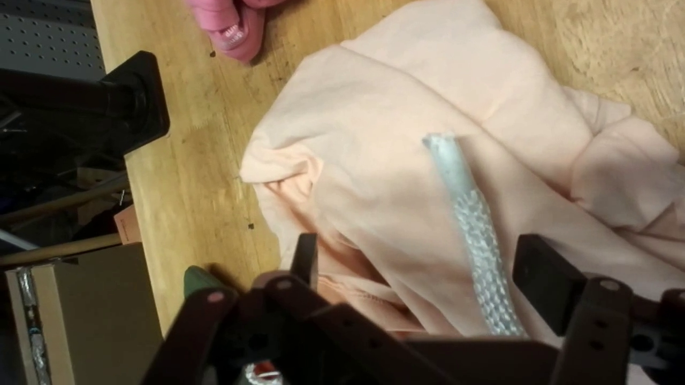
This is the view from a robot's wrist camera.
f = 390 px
Q: The spot at (56, 319) is less than 0.5 meters from camera, true? Answer in JSON.
A: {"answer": false}
Q: Please report the distance between the lens and the spot at (470, 330). (Unit: m) Answer in JSON.
A: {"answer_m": 0.182}
Q: Estimate depth: the peach cloth near (385, 160). (Unit: m) Answer in JSON.
A: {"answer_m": 0.186}
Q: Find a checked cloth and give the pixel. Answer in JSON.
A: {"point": null}
